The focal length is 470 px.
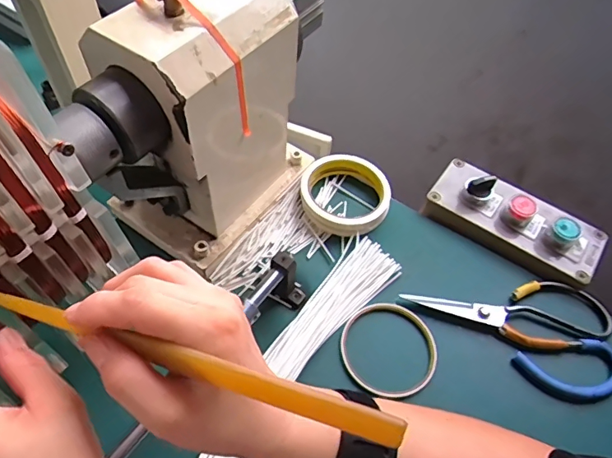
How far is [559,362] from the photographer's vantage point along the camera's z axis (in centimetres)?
42.0

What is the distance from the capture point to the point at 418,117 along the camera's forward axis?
1.309 metres

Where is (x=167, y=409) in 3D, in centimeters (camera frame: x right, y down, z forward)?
(-6.1, 8.0, 20.8)

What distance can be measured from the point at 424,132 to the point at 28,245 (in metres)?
1.221

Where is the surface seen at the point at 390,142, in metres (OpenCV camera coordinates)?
(0.265, -0.272, 1.487)

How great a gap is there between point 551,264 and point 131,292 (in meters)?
0.417

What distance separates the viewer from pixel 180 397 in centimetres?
21.1

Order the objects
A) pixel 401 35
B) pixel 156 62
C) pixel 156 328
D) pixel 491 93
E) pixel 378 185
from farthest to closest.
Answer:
pixel 401 35, pixel 491 93, pixel 378 185, pixel 156 62, pixel 156 328

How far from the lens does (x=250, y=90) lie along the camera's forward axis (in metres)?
0.436

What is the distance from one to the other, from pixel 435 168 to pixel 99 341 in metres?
1.341

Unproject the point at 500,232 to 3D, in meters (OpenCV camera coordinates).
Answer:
(0.200, 0.003, 0.486)

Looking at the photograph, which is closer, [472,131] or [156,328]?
[156,328]

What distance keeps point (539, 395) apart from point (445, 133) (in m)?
0.992

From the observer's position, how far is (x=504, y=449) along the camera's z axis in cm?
29.0

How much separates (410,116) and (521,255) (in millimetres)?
922

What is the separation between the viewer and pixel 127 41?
306 mm

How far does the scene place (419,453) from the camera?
27.0 cm

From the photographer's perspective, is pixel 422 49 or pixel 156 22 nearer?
pixel 156 22

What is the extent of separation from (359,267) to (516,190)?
8.31 inches

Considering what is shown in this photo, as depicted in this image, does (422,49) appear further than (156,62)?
Yes

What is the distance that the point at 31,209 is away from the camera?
26.0 cm

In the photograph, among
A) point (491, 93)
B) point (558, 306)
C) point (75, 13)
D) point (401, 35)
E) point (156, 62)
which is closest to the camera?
point (156, 62)

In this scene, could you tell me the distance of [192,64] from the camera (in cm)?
31.2
